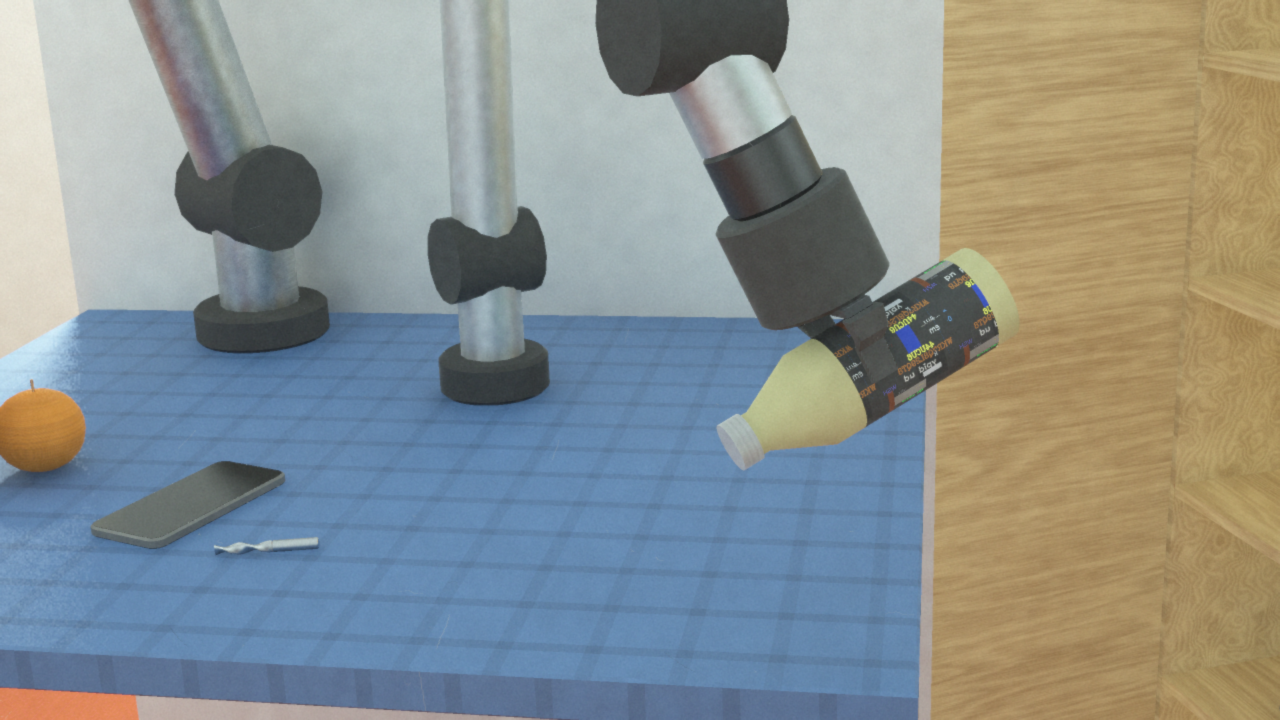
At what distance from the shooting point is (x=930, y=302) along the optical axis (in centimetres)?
93.2

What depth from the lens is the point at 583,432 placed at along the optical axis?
4.381 ft

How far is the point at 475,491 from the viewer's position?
1.222 m

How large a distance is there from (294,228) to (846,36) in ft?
1.837

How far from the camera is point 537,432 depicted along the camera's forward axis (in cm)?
134.0

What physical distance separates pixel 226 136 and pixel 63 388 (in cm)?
27.7

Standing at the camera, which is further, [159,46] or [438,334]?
[438,334]

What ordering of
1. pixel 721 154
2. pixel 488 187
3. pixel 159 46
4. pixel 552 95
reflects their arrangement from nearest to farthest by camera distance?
1. pixel 721 154
2. pixel 488 187
3. pixel 159 46
4. pixel 552 95

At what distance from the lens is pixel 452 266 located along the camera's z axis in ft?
4.525

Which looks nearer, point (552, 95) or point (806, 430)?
point (806, 430)

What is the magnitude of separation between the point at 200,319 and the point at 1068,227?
89.6cm

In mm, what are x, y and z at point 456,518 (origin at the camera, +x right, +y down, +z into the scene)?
(-132, 114, 1174)

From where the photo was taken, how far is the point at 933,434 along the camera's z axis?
1.640m

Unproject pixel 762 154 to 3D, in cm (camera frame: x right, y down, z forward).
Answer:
(6.7, -11.2, 88.8)

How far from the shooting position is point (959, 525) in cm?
177.5

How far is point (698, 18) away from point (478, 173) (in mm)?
529

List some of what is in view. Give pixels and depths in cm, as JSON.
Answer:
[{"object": "phone", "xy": [187, 504], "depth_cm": 119.7}]

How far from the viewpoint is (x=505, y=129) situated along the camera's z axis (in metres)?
1.358
